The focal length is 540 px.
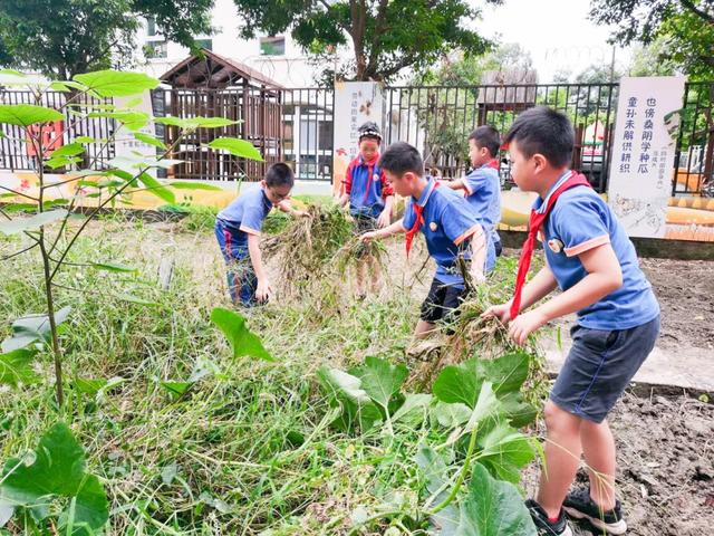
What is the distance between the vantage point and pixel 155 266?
250 cm

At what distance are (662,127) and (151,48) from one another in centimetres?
1414

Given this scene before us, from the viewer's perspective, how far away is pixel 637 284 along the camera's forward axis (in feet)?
5.71

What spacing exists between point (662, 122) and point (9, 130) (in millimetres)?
11690

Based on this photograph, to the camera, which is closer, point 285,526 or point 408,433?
point 285,526

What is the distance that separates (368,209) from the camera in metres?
4.19

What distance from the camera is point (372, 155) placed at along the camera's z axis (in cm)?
434

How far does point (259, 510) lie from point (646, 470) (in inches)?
73.7

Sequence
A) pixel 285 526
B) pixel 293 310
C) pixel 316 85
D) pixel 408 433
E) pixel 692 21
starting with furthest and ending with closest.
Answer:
1. pixel 316 85
2. pixel 692 21
3. pixel 293 310
4. pixel 408 433
5. pixel 285 526

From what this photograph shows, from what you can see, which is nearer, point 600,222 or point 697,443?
point 600,222

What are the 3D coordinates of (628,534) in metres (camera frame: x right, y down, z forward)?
(0.95, 0.93, 1.89)

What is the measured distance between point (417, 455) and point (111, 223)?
244cm

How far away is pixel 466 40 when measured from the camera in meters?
12.7

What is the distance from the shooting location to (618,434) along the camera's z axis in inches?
99.3

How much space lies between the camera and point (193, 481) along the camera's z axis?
1259 millimetres

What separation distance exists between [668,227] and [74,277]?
24.1 ft

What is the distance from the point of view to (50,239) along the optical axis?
2.72m

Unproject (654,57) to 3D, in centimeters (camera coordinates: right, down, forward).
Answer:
(1542, -1090, 2809)

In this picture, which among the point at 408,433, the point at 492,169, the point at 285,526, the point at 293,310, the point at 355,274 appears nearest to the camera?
the point at 285,526

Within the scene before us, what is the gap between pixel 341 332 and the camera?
2.12 meters

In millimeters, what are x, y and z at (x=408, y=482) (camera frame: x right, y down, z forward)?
(101, 419, 1058)

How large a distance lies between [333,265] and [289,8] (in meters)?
10.7
